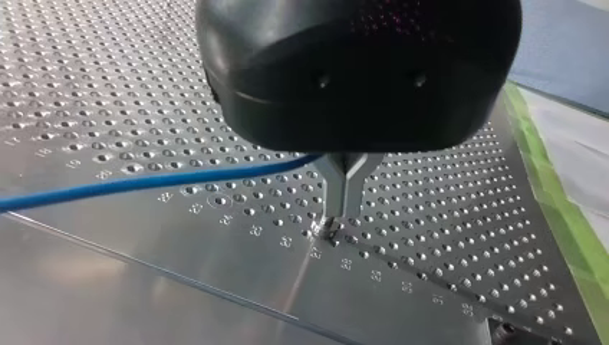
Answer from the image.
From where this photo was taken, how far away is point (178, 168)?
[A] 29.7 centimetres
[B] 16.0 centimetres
A
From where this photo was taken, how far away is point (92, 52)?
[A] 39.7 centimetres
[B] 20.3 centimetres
A
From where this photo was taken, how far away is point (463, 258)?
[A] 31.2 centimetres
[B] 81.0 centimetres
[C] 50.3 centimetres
A
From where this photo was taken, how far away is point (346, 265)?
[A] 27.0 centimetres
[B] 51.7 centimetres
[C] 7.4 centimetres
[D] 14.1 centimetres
A
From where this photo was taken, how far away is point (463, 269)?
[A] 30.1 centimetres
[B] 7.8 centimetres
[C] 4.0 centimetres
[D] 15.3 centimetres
A
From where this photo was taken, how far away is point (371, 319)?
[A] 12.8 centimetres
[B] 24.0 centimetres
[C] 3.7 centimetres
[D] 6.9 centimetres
B
